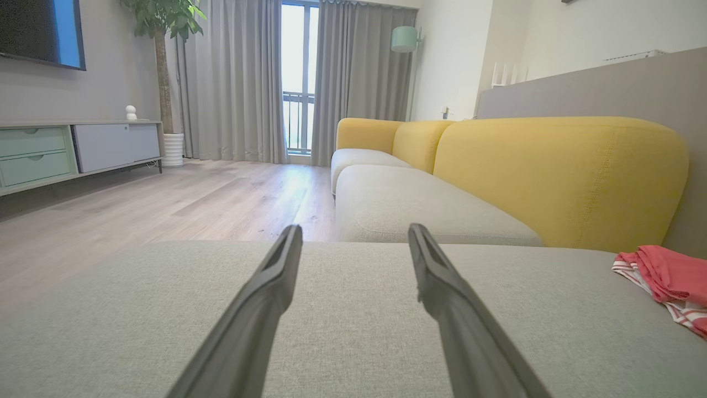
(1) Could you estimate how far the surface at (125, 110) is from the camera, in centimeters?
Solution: 247.4 cm
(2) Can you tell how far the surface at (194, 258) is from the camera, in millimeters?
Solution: 410 mm
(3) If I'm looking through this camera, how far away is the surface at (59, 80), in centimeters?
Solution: 179.9 cm
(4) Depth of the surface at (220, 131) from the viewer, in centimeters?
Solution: 354.3 cm
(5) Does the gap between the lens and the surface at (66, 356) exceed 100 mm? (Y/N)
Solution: Y
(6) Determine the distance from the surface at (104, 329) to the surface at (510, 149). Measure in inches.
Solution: 44.9 in
